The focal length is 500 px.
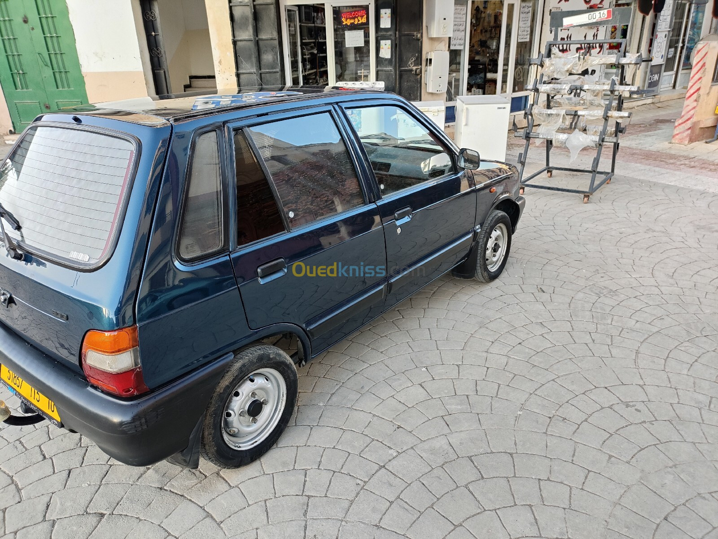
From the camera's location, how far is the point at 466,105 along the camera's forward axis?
25.1ft

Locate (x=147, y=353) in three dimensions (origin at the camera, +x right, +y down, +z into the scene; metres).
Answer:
(-0.88, 0.35, 2.10)

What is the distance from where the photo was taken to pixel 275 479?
2.62 m

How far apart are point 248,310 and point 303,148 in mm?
994

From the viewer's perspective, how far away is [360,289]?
3.22 m

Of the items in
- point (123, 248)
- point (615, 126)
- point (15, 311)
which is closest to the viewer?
point (123, 248)

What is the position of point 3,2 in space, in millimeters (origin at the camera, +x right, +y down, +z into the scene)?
(-6277, -4706, 8836)

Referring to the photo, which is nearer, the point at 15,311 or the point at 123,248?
the point at 123,248

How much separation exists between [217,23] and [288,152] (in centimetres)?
787

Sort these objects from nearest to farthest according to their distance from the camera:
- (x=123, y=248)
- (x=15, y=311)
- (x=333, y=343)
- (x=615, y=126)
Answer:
(x=123, y=248)
(x=15, y=311)
(x=333, y=343)
(x=615, y=126)

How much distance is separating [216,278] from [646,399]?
2713mm

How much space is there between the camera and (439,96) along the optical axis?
9.96m

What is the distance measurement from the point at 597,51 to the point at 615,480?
1379cm

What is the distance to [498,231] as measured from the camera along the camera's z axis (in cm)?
466

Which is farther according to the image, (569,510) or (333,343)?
(333,343)

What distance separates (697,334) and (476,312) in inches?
65.0

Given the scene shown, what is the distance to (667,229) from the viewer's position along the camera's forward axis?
5887mm

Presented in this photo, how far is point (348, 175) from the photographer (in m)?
3.07

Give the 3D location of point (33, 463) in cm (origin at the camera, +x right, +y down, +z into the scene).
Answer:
(-178, 106, 274)

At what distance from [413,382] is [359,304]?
2.13 feet

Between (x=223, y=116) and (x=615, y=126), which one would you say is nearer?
(x=223, y=116)

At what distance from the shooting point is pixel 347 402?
3.16 m

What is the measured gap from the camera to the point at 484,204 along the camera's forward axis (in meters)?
4.23
